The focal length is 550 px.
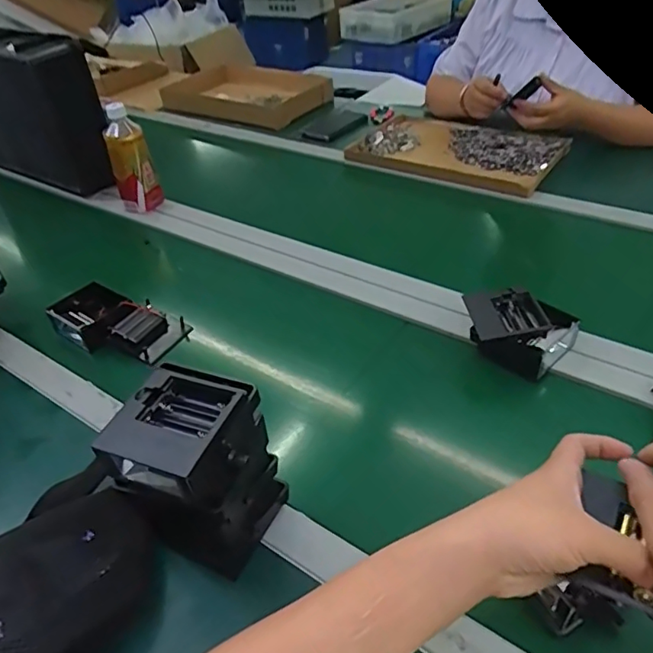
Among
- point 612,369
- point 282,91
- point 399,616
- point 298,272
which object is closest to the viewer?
point 399,616

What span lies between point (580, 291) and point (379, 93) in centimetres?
113.4

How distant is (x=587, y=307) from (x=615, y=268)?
0.323ft

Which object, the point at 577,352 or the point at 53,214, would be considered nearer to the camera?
the point at 577,352

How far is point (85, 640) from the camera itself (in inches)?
15.82

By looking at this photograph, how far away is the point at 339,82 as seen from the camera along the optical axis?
221.7cm

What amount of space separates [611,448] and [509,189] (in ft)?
2.221

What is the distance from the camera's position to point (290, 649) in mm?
336

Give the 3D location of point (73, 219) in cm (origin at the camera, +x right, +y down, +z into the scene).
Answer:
(-52.0, -22.0, 112.1)

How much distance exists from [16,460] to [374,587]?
46.9 centimetres

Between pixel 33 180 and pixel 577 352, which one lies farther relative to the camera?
pixel 33 180

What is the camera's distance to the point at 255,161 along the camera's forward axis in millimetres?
1268

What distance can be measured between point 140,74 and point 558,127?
135.0 cm

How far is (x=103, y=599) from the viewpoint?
1.410ft

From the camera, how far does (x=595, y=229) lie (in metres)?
1.160

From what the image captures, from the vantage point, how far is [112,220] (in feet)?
3.482

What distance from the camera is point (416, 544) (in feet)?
1.166

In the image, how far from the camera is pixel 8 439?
64.3cm

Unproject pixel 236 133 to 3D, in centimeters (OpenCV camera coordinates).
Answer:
(-21.4, -46.0, 130.4)

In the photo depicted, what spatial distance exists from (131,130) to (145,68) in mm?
981

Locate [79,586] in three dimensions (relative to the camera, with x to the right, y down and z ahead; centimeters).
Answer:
(-20.4, 21.5, 45.1)

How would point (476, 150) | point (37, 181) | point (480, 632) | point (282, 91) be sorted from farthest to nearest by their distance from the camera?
point (282, 91), point (37, 181), point (476, 150), point (480, 632)

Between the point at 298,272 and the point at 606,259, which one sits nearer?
the point at 298,272
